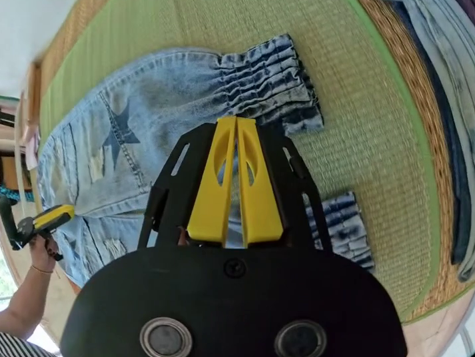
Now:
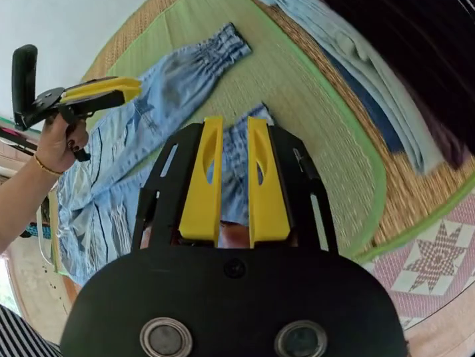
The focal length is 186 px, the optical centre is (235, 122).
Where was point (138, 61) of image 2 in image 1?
[122, 27]
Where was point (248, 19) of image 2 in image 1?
[331, 3]
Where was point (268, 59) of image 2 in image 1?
[368, 102]
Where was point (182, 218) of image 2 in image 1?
on the gripper
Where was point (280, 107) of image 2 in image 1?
[372, 195]
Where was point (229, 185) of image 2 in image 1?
hidden
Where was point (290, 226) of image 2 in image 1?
on the gripper
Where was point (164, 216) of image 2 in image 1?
on the gripper
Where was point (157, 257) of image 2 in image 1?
on the gripper
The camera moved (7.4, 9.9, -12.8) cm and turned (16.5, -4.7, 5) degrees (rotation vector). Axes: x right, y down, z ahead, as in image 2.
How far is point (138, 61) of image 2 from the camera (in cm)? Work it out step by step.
In image 1: (122, 27)
Lens distortion: too large to triangulate
Depth: about 44.0 cm
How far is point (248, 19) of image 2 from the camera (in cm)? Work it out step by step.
In image 1: (331, 3)
Lens distortion: too large to triangulate
Depth: about 29.4 cm
